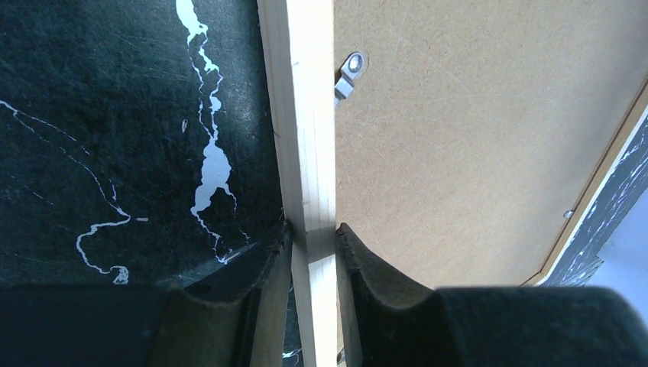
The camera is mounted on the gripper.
**The surface at 292,339 is it farther from camera than the small metal clip at 349,73?**
Yes

**Depth of the surface at 121,163 from the viewer? Reply in plain English.**
Maybe 4.0 inches.

**How far into the scene is the surface at 601,169, counting from the camera? Reply in plain English.**
It's roughly 12.8 inches from the lens.

